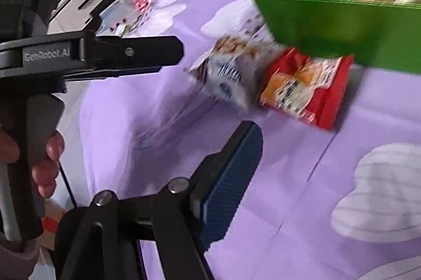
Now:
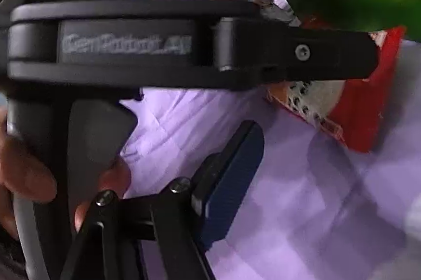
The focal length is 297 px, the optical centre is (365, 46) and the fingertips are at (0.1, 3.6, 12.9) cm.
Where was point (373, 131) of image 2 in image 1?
[333, 119]
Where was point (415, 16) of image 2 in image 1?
[361, 49]
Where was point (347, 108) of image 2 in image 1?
[316, 103]
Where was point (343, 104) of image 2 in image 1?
[314, 102]
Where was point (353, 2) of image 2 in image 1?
[320, 39]
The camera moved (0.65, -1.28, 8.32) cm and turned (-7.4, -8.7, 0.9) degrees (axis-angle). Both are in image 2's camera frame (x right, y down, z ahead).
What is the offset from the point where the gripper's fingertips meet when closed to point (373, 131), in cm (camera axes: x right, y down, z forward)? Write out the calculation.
In image 1: (333, 119)
Lens distortion: small
Corrected for the turn = (333, 119) rotated by (7.4, 8.7, -0.9) degrees = (379, 79)
Shift in y = 79 - 131 = -52 px
Pixels from centre = 79 - 46 = 33 px
Depth = (focal length * move down - pixels from centre * move ahead) / shift = (297 * (-1.28) - 33 * 8.32) / (-52) = (-380.16 - 274.56) / (-52) = -654.72 / (-52) = 12.6 cm
Right of the camera = (x - centre x) * depth / focal length = (373 - 365) * 12.6 / 297 = 0.3 cm
Down from the camera = (y - centre y) * depth / focal length = (131 - 46) * 12.6 / 297 = 3.6 cm
From the fingertips = (right, down, depth) - fingertips = (0.3, 3.6, 12.6) - (0.1, 3.6, 12.9) = (0.2, 0.0, -0.3) cm
Would closing now pinch that exact spot? yes
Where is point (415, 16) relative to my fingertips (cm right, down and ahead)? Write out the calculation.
In image 1: (361, 49)
Lens distortion: small
Corrected for the turn = (361, 49) rotated by (7.4, 8.7, -0.9) degrees = (406, 10)
Shift in x = 406 - 415 = -9 px, too small to triangulate
Depth by eye: about 14.8 cm
Right of the camera = (x - centre x) * depth / focal length = (415 - 365) * 14.8 / 297 = 2.5 cm
Down from the camera = (y - centre y) * depth / focal length = (16 - 46) * 14.8 / 297 = -1.5 cm
From the fingertips = (right, down, depth) - fingertips = (2.5, -1.5, 14.8) - (0.1, 3.6, 12.9) = (2.4, -5.1, 1.9) cm
Would closing now pinch that exact spot? no
